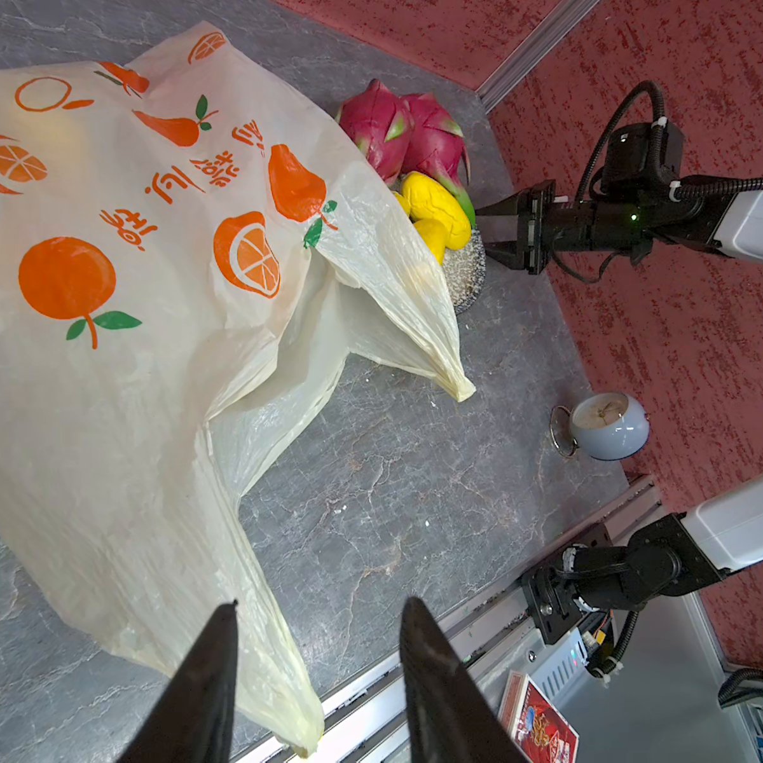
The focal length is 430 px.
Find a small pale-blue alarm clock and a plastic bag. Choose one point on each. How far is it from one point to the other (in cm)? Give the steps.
Small pale-blue alarm clock: at (608, 426), depth ~ 54.8 cm
Plastic bag: at (83, 298), depth ~ 20.4 cm
Offset across the image ~ 49.3 cm
Depth offset = 54.8 - 20.4 = 34.4 cm
Total distance = sqrt(offset across the image**2 + depth offset**2) = sqrt(49.3**2 + 34.4**2) = 60.1 cm
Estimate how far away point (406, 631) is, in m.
0.086
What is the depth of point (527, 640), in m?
0.448
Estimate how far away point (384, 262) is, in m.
0.297
